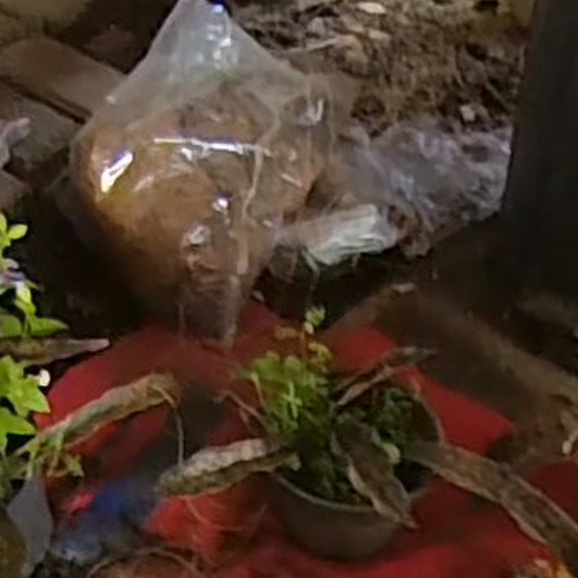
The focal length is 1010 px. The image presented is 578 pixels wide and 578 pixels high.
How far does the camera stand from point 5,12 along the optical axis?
1.317 meters

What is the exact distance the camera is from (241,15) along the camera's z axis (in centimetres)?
139.6

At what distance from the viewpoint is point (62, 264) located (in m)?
1.039

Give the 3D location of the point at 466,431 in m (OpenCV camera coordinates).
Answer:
(0.158, 0.128, 0.904)

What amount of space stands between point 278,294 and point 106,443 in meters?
0.255

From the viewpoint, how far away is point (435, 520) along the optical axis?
0.770 metres

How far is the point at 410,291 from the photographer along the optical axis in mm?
1009

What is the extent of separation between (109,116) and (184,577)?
1.384 ft

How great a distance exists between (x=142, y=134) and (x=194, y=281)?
0.143 metres

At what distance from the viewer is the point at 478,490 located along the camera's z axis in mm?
718

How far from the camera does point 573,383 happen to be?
905 mm

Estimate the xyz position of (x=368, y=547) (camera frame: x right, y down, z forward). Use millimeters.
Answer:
(61, 198, 769)

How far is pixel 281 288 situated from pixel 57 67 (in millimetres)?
433

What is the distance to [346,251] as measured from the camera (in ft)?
3.327

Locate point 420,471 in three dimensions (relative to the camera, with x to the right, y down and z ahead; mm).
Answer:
(101, 141, 777)

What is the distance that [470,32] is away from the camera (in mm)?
1408
